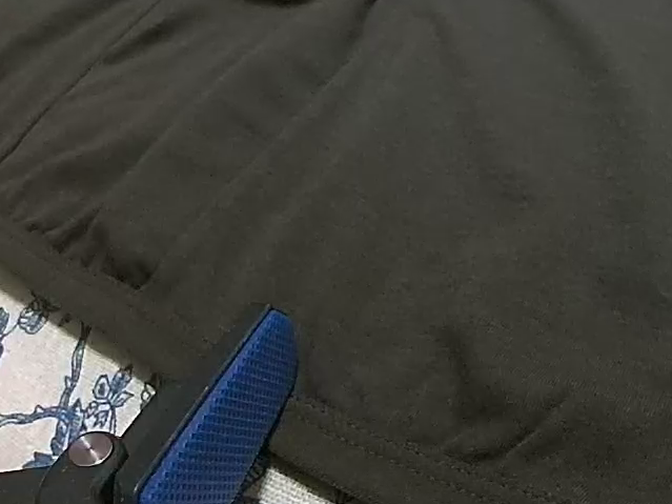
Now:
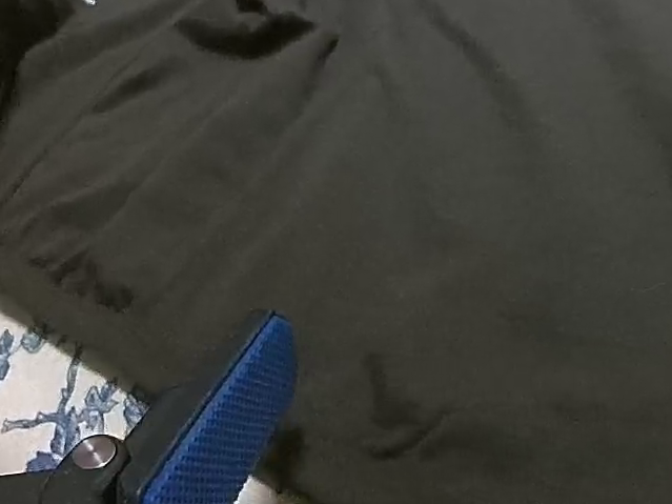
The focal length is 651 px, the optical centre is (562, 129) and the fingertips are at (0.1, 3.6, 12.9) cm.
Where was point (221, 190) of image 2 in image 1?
[251, 145]
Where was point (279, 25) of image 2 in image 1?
out of view
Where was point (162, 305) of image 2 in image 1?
[184, 279]
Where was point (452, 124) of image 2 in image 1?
[519, 71]
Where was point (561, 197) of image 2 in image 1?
[648, 148]
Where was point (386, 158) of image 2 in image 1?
[445, 106]
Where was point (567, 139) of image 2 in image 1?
[649, 88]
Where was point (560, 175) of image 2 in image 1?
[645, 125]
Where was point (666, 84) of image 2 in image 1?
out of view
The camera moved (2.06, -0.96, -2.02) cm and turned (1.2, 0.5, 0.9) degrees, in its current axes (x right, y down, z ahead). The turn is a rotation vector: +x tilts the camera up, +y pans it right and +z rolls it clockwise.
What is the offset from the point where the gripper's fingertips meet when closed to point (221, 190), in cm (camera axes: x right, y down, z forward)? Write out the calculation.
Match in image 1: (251, 145)
Lens distortion: too large to triangulate
Depth by eye ≈ 16.9 cm
Right of the camera ≈ -9.9 cm
Down from the camera ≈ 1.8 cm
Offset = (right, down, depth) - fingertips = (-9.9, 1.8, 16.9) - (0.1, 3.6, 12.9) = (-10.0, -1.8, 4.0) cm
Would the fingertips close on that exact spot? no
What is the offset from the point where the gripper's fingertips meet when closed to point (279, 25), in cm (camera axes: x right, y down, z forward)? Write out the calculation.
Match in image 1: out of view, so can't triangulate
Depth by eye ≈ 22.7 cm
Right of the camera ≈ -10.7 cm
Down from the camera ≈ -3.9 cm
Offset = (right, down, depth) - fingertips = (-10.7, -3.9, 22.7) - (0.1, 3.6, 12.9) = (-10.8, -7.5, 9.8) cm
Would the fingertips close on that exact spot? no
